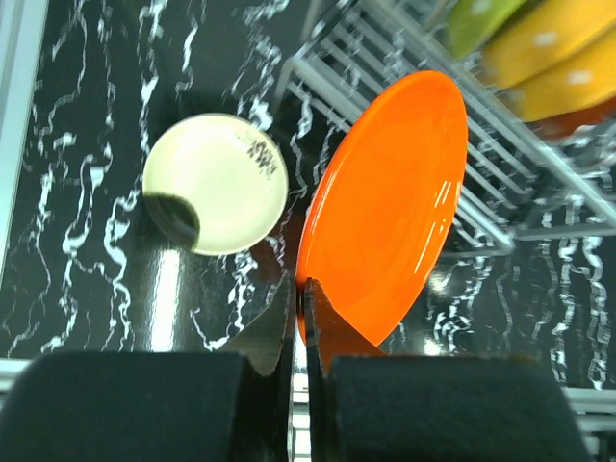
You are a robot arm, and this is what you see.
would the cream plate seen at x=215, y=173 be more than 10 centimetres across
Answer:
Yes
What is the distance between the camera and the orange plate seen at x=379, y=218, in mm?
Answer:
200 millimetres
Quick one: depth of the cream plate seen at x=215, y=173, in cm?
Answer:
41.6 centimetres
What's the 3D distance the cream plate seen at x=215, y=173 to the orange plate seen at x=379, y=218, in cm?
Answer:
26.5 centimetres
